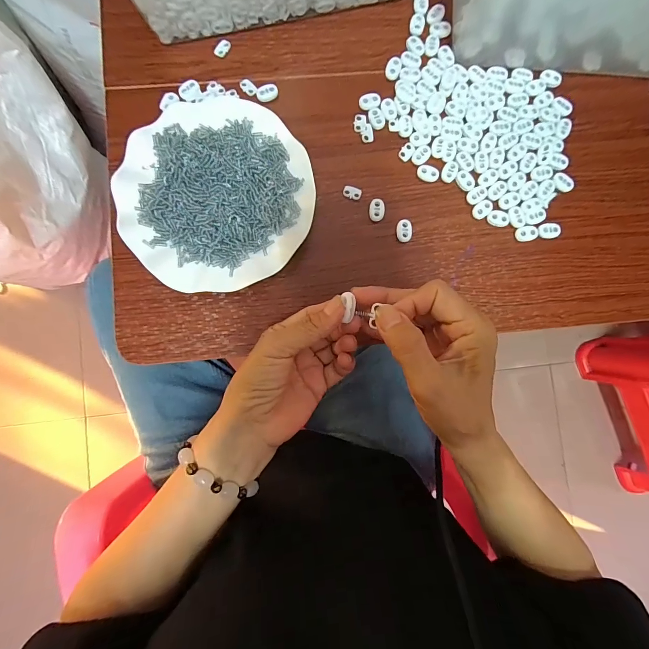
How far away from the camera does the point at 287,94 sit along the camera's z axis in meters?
0.35

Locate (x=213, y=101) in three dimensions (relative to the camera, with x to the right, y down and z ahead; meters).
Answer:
(-0.114, -0.227, 0.338)

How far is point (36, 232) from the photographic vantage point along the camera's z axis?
0.56 m

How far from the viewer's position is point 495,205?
346 mm

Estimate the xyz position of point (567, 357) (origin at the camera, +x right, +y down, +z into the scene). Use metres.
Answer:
(0.635, 0.086, 0.867)

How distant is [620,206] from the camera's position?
346 mm

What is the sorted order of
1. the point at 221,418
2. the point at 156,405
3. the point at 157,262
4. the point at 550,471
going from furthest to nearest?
the point at 550,471, the point at 156,405, the point at 157,262, the point at 221,418

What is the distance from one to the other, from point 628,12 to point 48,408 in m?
1.24

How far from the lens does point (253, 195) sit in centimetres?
32.4

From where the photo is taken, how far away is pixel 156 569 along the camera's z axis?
249 millimetres

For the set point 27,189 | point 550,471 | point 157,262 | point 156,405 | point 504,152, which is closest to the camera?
point 157,262

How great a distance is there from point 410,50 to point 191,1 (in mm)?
220

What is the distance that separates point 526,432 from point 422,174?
0.82 metres

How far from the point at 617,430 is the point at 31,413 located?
4.814ft

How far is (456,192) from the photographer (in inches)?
13.63

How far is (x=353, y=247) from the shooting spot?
34.1cm

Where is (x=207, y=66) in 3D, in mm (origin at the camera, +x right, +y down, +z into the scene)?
(-124, -273, 351)

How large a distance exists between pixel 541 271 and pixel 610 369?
0.69 meters

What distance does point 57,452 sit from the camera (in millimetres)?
795

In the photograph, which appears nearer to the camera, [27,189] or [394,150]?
[394,150]

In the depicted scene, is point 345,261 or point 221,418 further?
point 345,261

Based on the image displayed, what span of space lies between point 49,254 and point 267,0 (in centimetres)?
53.5

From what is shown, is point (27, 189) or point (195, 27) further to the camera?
point (27, 189)
